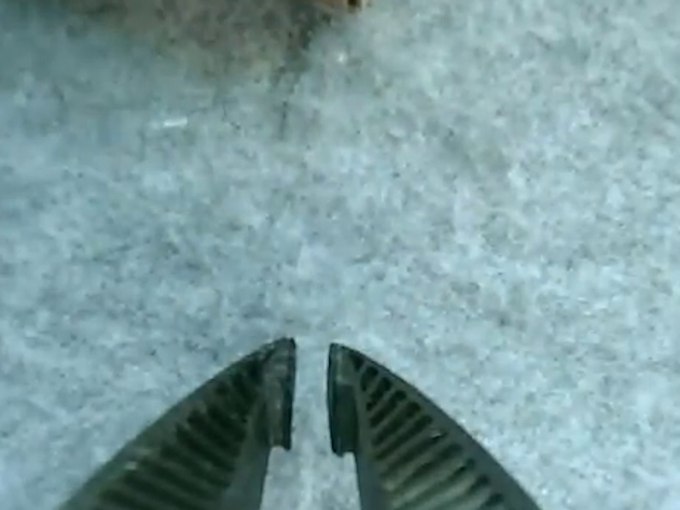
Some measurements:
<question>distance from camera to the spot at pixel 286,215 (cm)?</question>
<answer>12.8 cm</answer>
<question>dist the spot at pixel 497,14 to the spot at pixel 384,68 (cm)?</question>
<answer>2.7 cm</answer>
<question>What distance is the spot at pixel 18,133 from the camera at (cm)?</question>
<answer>12.7 cm</answer>
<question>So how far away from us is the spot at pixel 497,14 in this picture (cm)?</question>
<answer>13.6 cm</answer>
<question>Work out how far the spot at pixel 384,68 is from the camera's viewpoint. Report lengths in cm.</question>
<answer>13.2 cm</answer>
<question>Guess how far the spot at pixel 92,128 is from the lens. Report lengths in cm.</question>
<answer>12.8 cm</answer>
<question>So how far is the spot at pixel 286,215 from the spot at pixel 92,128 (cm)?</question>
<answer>4.0 cm</answer>
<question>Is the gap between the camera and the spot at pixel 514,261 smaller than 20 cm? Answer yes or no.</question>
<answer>yes</answer>
